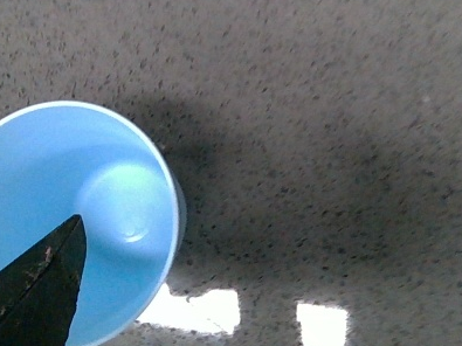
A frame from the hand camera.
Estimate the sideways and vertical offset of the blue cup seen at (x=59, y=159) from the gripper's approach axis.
Left 7.9 centimeters, then down 4.0 centimeters.
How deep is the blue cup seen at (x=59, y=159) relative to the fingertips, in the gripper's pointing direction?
Around 8.4 centimeters.
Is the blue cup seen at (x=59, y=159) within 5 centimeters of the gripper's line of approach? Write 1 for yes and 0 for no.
0
